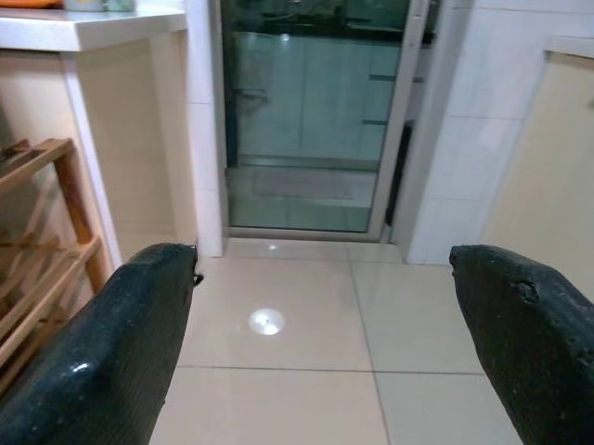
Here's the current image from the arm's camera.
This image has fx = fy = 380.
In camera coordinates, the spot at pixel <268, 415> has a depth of 32.5 inches.
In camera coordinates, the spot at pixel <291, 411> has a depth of 33.0 inches.
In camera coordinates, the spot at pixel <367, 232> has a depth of 55.8 inches.
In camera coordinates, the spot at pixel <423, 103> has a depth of 46.0 inches.
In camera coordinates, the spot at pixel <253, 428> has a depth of 31.6 inches.
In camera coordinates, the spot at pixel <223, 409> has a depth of 32.7 inches.
